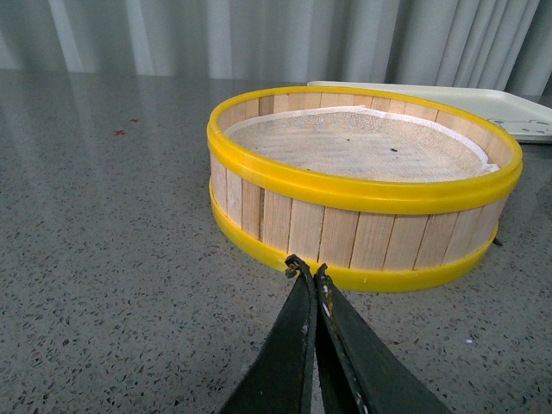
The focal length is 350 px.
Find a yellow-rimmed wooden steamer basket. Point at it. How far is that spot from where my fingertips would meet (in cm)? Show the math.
Where the fingertips would meet: at (305, 284), depth ≈ 10.2 cm
Yellow-rimmed wooden steamer basket: at (385, 236), depth ≈ 17.4 cm
Forward = object depth - fingertip depth = 17.4 - 10.2 = 7.2 cm
Right of the fingertips ≈ 4.7 cm
Down from the fingertips ≈ -0.9 cm
Distance = sqrt(forward^2 + right^2 + down^2) = sqrt(7.2^2 + 4.7^2 + (-0.9)^2) = 8.6 cm
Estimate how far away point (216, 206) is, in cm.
23.5
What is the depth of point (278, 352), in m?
0.07
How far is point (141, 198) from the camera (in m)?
0.27
